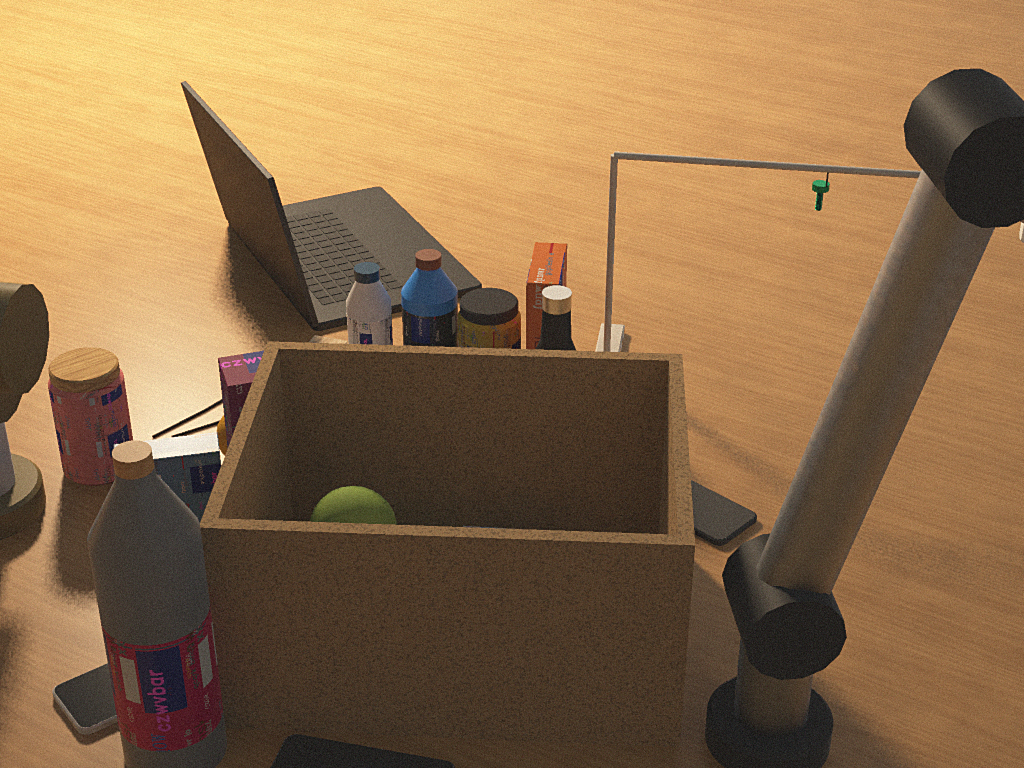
Input: Estimate depth: pixel (107,89).
Output: Its depth is about 9 ft.
Input: i need the depth for the bottle seen at (156,619)
Output: Roughly 4 ft.
Input: Compute the depth of the laptop seen at (315,230) in camera coordinates.
Output: About 7 ft.
Input: Is the distance from the camera to pixel (619,437) smaller than the distance from the camera to pixel (137,511)? Answer yes or no.
Output: No.
Input: I'm trying to figure out if the jar seen at (89,413) or pixel (499,683) is closer to the camera. Which?
Output: It's pixel (499,683).
Input: Distance of the laptop seen at (315,230) relative to pixel (137,511)?
Output: 3 ft or so.
